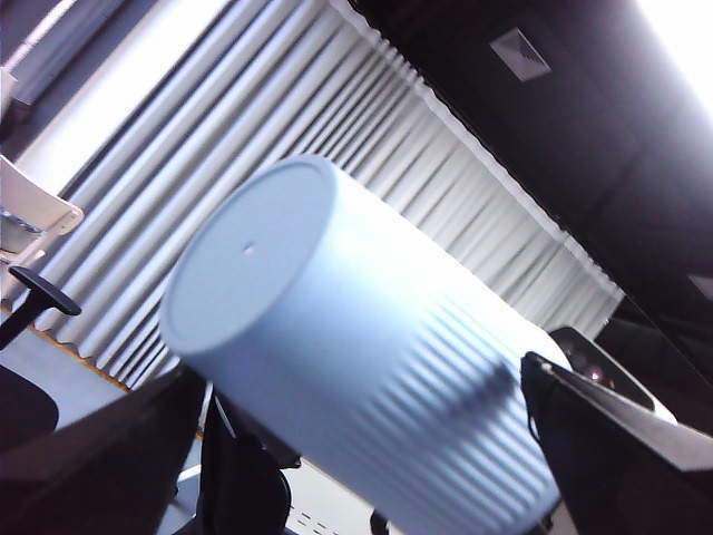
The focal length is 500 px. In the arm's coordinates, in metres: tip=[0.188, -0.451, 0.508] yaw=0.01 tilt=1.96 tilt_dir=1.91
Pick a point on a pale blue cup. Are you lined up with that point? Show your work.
Pale blue cup: at (334, 334)
Going straight down, the gripper lands at: (364, 370)
Error right in the image ≈ -0.011 m
Error up in the image ≈ -0.016 m, after correcting for the viewing angle (in raw pixels, the point is above the landing spot)
Image right, in the arm's axes = (cos(yaw), sin(yaw)) = (cos(0.01), sin(0.01)) = (1.000, 0.010)
Image up, in the arm's axes = (-sin(yaw), cos(yaw)) = (-0.010, 1.000)
Move = error right × image right + error up × image up = -0.011 × (1.000, 0.010) + (-0.016) × (-0.010, 1.000) = (-0.011, -0.016) m
Goal = tip + move = (0.188, -0.451) + (-0.011, -0.016) = (0.177, -0.467) m
Distance to move = √((-0.011)² + (-0.016)²) = 0.019 m
Lined up (within 0.02 m)? 0.019 < 0.02, so yes
